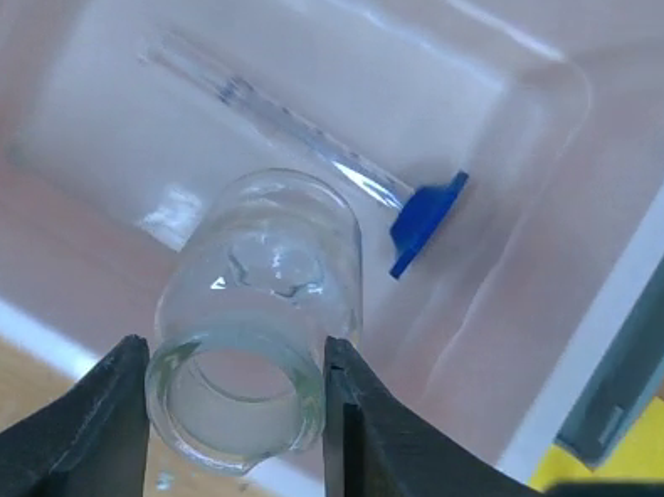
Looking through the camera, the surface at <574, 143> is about 32.6 centimetres away.
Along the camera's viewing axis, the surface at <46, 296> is 25.1 centimetres out.
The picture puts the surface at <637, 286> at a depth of 22.5 centimetres.
